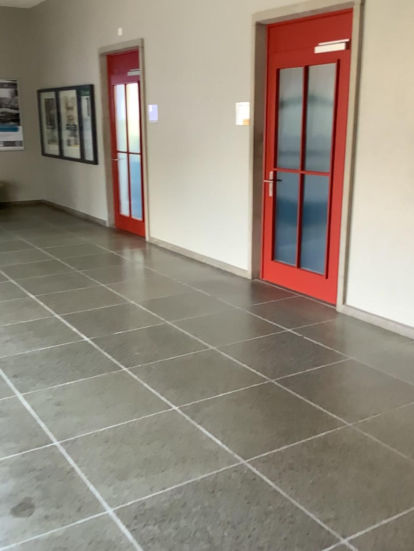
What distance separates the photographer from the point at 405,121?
14.5 feet

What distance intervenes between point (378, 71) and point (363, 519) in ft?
10.7

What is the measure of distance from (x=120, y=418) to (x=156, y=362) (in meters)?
0.81

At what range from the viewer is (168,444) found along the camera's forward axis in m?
3.16

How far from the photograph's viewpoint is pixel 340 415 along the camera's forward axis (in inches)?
135

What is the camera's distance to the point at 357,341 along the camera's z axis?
14.9ft

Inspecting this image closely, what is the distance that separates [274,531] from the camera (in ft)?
8.21

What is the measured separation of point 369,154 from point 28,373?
9.61 feet

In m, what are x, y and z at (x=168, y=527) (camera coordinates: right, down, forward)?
(-0.16, 1.02, 2.52)

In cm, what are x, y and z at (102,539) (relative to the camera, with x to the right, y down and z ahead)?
(-41, 103, 245)

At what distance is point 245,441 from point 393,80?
2813mm

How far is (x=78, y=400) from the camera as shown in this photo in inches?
144

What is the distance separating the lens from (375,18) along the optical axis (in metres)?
4.51

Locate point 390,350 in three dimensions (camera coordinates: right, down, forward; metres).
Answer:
(1.28, 0.52, 4.38)

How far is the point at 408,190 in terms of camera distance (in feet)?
14.8

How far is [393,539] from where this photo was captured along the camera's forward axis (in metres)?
2.43
